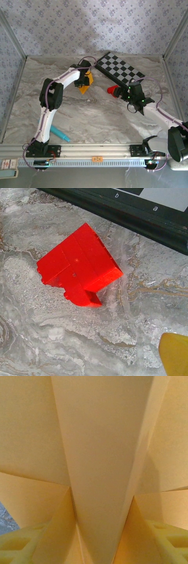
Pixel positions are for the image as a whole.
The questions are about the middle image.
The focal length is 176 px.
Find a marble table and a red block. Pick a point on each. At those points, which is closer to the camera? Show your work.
Marble table: at (62, 339), depth ≈ 21.2 cm
Red block: at (77, 265), depth ≈ 18.4 cm
Depths: 18.4 < 21.2
Answer: red block
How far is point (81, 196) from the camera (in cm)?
19.2
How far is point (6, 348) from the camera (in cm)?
25.2
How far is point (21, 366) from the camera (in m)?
0.23
